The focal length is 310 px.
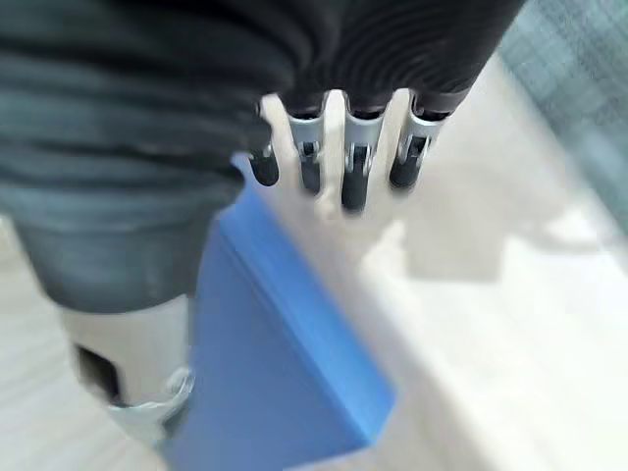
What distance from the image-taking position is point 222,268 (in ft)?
0.54

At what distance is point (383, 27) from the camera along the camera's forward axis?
0.06 metres

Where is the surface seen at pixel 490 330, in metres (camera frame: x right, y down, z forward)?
(0.124, 0.052, 0.200)

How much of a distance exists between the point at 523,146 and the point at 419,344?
0.14 metres

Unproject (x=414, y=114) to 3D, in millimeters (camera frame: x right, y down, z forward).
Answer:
(43, -49, 114)

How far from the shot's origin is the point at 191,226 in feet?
0.20

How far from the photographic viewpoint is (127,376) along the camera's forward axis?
6.9cm

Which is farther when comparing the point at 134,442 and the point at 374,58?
the point at 134,442

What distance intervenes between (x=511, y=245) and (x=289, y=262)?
13.4 cm

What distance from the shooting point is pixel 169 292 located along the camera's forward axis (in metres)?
0.06

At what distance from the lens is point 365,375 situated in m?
0.18

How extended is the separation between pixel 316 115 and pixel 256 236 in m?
0.07

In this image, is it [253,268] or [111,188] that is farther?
[253,268]

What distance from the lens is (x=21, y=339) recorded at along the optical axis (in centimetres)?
25.0

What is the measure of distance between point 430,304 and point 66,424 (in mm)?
293

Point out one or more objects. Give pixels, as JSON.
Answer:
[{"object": "blue folder", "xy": [285, 353]}, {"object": "pale cabinet shelf", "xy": [490, 324]}]

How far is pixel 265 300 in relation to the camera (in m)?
0.16
